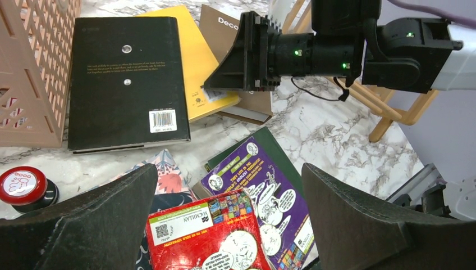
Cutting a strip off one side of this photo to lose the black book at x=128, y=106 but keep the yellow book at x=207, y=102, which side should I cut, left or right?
Left
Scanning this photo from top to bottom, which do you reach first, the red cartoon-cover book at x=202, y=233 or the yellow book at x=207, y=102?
The yellow book
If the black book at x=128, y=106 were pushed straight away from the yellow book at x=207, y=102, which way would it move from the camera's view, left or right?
Left
